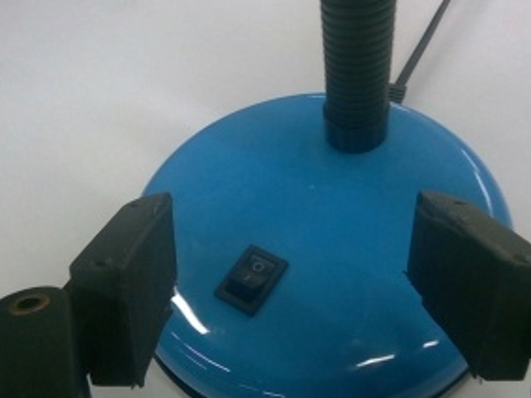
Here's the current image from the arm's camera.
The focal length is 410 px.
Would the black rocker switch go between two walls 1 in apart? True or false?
true
